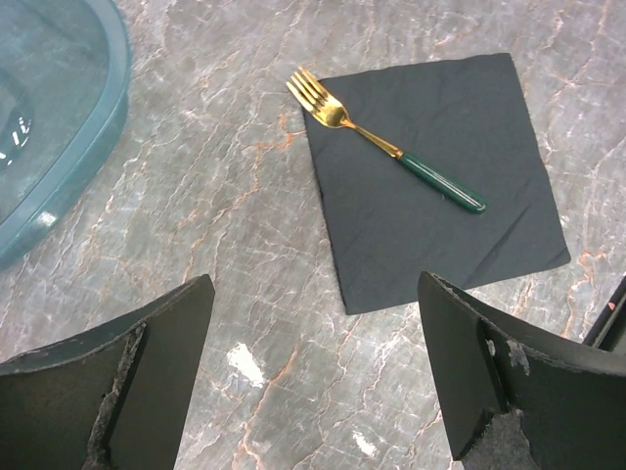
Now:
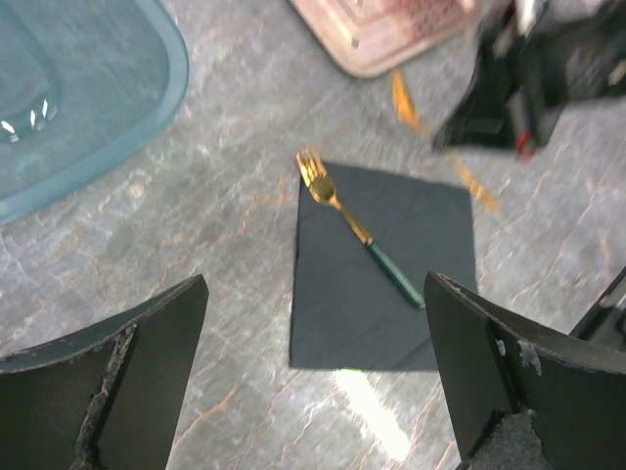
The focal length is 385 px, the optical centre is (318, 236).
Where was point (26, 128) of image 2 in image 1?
[14, 151]
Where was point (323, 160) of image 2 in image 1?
[320, 78]
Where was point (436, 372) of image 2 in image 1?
[516, 277]
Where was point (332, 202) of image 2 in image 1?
[344, 123]
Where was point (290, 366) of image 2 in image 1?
[348, 313]
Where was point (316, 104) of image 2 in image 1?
[295, 15]
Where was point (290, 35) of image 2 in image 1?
out of view
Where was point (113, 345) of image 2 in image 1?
on the gripper
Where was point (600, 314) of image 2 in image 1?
out of view
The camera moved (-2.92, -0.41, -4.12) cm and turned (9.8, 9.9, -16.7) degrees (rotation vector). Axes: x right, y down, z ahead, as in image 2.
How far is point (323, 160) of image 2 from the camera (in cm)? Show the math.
Same point in image 1: (320, 78)
Lens distortion: small
Corrected for the turn = (320, 78) rotated by (-9.8, -9.9, 16.7) degrees = (290, 147)
Disparity in x = 290 − 323 = -33 px
Pixels from centre = 290 − 318 = -28 px
Depth = (focal length × move right − pixels from centre × move ahead) / disparity = (385 × (-2.92) − (-28) × (-4.12)) / (-33) = (-1124.2 − 115.36) / (-33) = -1239.56 / (-33) = 37.6 cm
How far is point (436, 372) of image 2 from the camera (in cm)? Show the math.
Same point in image 1: (516, 277)
Lens distortion: small
Corrected for the turn = (516, 277) rotated by (-9.8, -9.9, 16.7) degrees = (417, 385)
Disparity in x = 417 − 436 = -19 px
Pixels from centre = 417 − 318 = 99 px
Depth = (focal length × move right − pixels from centre × move ahead) / disparity = (385 × (-2.92) − 99 × (-4.12)) / (-19) = (-1124.2 − (-407.88)) / (-19) = -716.32 / (-19) = 37.7 cm
